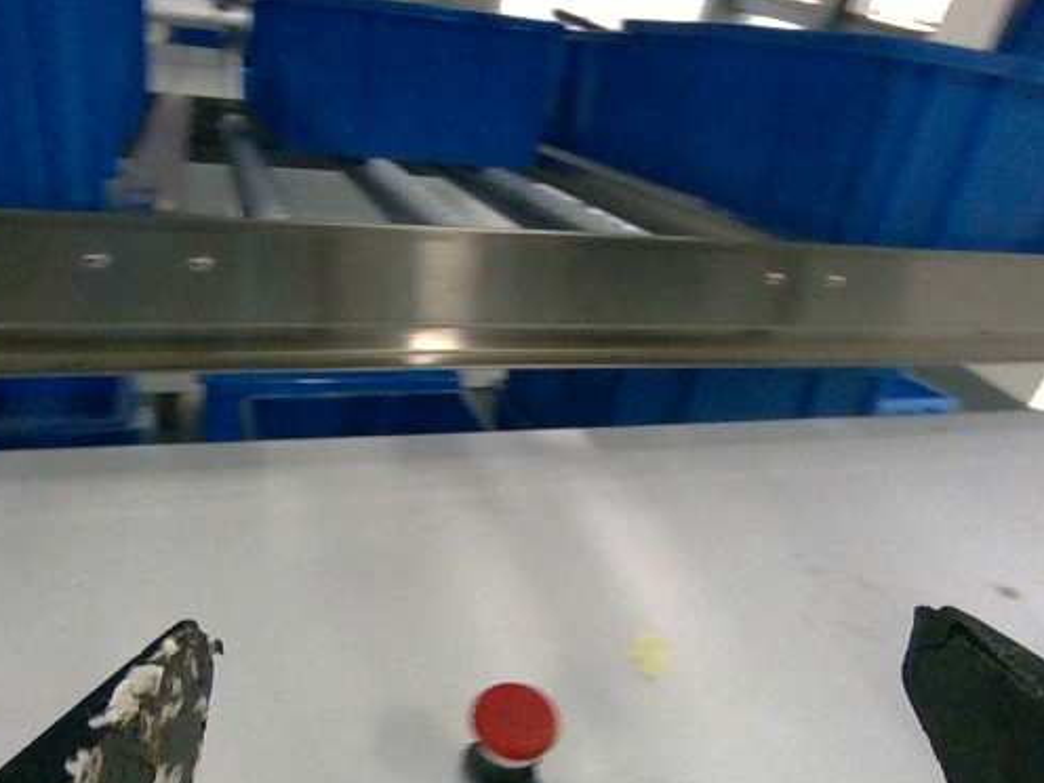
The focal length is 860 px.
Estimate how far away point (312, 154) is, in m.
0.96
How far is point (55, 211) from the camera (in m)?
0.46
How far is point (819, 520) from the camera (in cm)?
65.1
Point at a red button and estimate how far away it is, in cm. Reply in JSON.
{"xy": [514, 720], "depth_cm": 35.8}
